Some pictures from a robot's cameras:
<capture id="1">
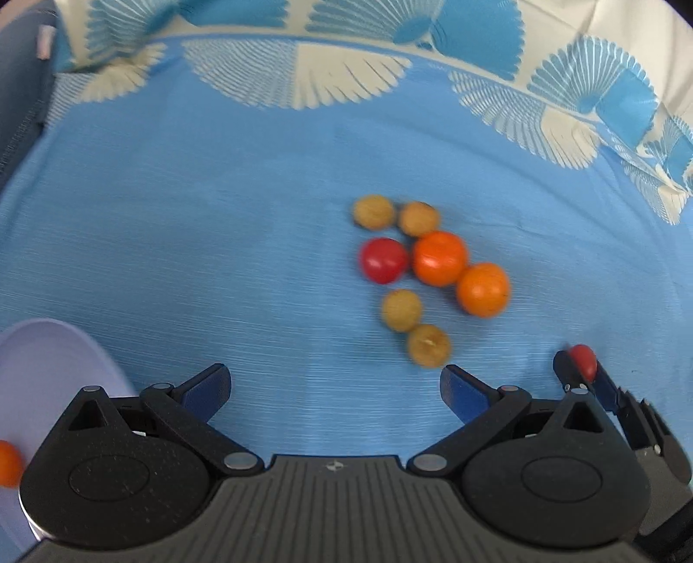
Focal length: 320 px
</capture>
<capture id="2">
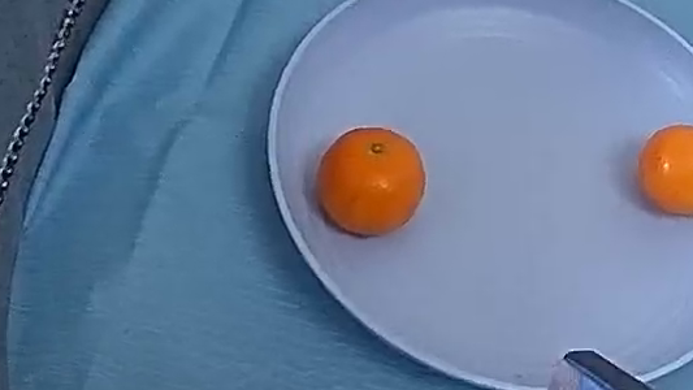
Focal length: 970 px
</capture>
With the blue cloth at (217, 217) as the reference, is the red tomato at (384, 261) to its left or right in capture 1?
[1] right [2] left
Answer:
1
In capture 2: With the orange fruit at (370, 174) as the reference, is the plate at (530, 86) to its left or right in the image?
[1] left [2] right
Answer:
2
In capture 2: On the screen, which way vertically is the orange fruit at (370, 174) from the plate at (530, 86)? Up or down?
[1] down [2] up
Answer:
1
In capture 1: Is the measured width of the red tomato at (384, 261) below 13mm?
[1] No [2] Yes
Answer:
1
